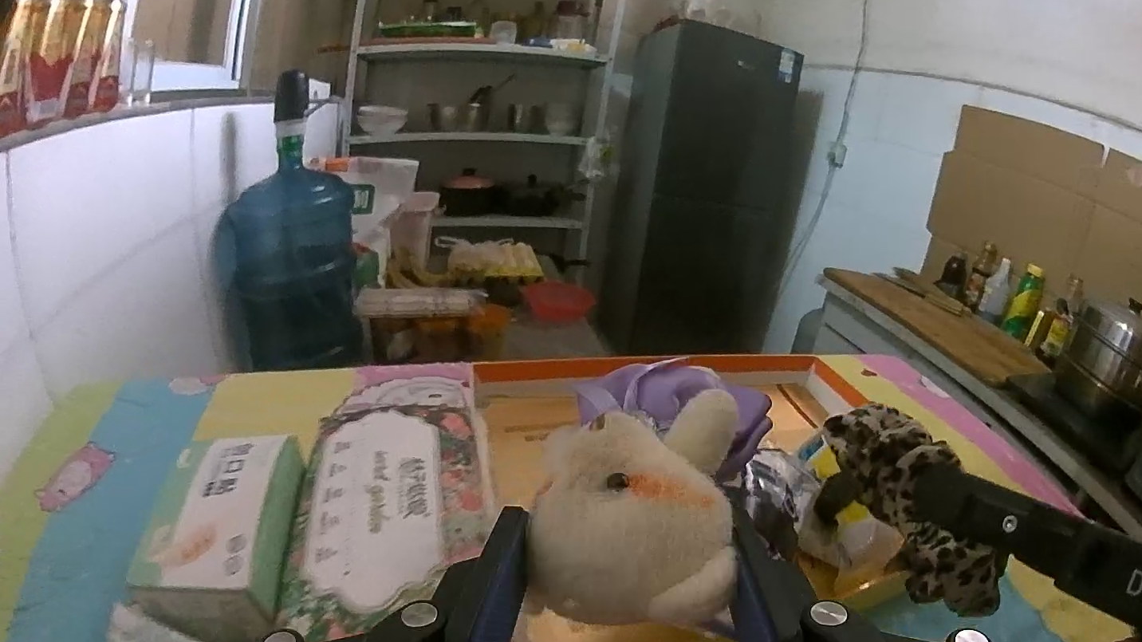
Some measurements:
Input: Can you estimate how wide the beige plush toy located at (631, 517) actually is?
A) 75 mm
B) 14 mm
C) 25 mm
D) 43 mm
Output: D) 43 mm
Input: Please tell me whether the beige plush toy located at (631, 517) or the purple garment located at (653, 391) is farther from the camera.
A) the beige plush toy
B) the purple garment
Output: B) the purple garment
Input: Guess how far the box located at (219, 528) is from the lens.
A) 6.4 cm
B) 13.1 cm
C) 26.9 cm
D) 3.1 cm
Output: B) 13.1 cm
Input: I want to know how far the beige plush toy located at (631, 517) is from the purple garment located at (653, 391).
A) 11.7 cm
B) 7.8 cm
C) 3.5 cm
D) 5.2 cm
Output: D) 5.2 cm
